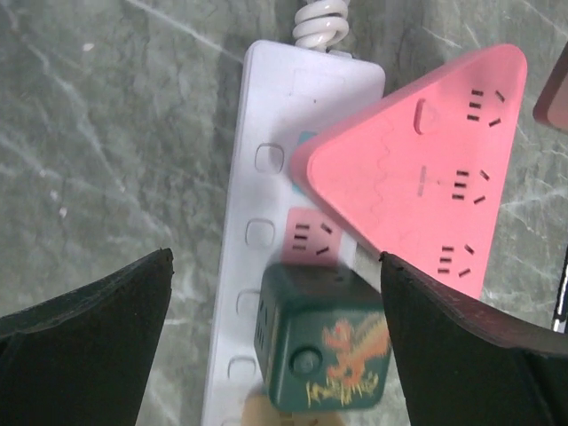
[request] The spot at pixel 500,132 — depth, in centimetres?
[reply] Along the camera's viewing axis, the spot at pixel 500,132 is 20.2cm out.
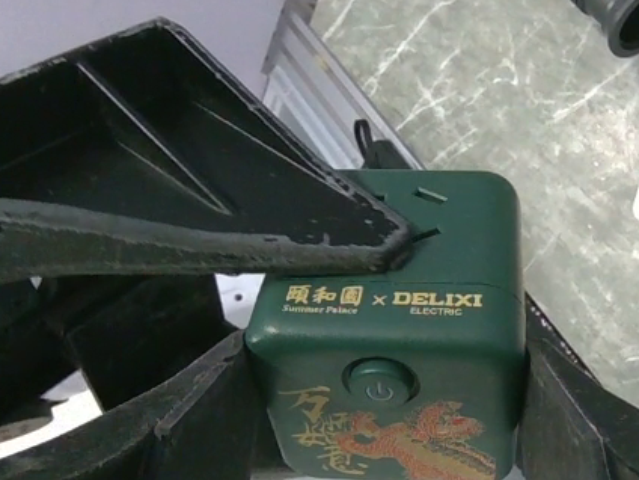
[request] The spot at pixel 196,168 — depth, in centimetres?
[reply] Along the camera's viewing axis, the spot at pixel 196,168 is 14.9cm out.
